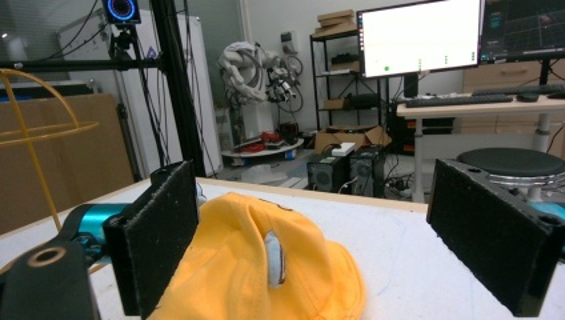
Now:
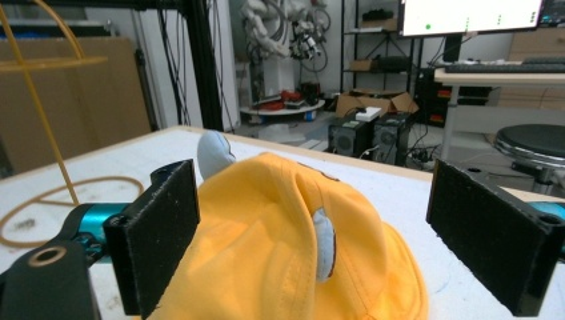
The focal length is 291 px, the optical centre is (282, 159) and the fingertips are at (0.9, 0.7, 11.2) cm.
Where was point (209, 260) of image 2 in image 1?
[188, 278]
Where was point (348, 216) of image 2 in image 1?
[295, 237]
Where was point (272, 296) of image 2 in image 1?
[235, 299]
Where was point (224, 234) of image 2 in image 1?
[199, 257]
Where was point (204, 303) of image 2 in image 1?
[184, 310]
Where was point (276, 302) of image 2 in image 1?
[238, 302]
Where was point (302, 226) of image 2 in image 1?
[256, 244]
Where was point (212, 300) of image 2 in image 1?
[190, 307]
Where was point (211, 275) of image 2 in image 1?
[189, 289]
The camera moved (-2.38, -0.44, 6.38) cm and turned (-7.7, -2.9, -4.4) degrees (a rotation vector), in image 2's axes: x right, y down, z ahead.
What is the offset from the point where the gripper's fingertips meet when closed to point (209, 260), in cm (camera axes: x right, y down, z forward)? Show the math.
Match in image 1: (188, 278)
Lens distortion: small
With the camera's turn undone = (188, 278) rotated by (7.7, 2.9, 4.4) degrees = (201, 227)
Parallax in y = 227 - 260 = -33 px
Pixels from centre = 227 - 159 = 68 px
Depth = (focal length · move down - pixels from centre · move ahead) / parallax = (291 · (-0.44) - 68 · 6.38) / (-33) = (-128.04 - 433.84) / (-33) = -561.88 / (-33) = 17.0 cm
Right of the camera = (x - centre x) · depth / focal length = (209 - 282) · 17.0 / 291 = -4.3 cm
Down from the camera = (y - centre y) · depth / focal length = (260 - 159) · 17.0 / 291 = 5.9 cm
Offset = (right, down, depth) - fingertips = (-4.3, 5.9, 17.0) - (0.9, 0.7, 11.2) = (-5.2, 5.2, 5.8) cm
Would the fingertips close on that exact spot? no
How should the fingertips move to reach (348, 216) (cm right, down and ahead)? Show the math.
Match in image 1: (295, 237)
Lens distortion: small
With the camera's turn undone = (295, 237) rotated by (7.7, 2.9, 4.4) degrees = (305, 198)
Parallax in x = 305 - 348 = -43 px
Pixels from centre = 305 - 282 = 23 px
Depth = (focal length · move right - pixels from centre · move ahead) / parallax = (291 · (-2.38) - 23 · 6.38) / (-43) = (-692.58 - 146.74) / (-43) = -839.32 / (-43) = 19.5 cm
Right of the camera = (x - centre x) · depth / focal length = (348 - 282) · 19.5 / 291 = 4.4 cm
Down from the camera = (y - centre y) · depth / focal length = (216 - 159) · 19.5 / 291 = 3.8 cm
Offset = (right, down, depth) - fingertips = (4.4, 3.8, 19.5) - (0.9, 0.7, 11.2) = (3.5, 3.1, 8.3) cm
Would the fingertips close on that exact spot? no
